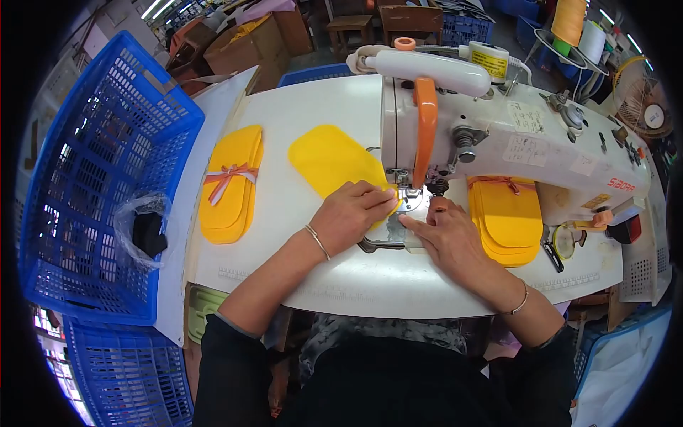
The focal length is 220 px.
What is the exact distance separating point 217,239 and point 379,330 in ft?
1.338

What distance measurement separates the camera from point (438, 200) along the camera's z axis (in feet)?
0.689

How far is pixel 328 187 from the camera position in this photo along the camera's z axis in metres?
0.369

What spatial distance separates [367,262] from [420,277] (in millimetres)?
84

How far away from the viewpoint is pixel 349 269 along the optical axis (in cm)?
32.8

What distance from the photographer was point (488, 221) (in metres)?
0.278

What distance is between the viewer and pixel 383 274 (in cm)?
31.6

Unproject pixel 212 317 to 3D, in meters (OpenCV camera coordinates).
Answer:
(-0.218, 0.162, 0.268)

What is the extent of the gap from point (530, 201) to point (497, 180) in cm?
7.1

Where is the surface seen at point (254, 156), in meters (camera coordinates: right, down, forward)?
(-0.198, -0.120, 0.413)

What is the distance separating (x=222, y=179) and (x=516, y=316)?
56.5 centimetres

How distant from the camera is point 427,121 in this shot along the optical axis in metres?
0.115

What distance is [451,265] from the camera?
259mm

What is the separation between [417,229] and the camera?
30.0 cm

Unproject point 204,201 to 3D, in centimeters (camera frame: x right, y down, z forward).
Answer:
(-30.3, -2.8, 38.2)

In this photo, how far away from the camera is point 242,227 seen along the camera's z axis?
1.215ft

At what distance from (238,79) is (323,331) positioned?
82.5 cm
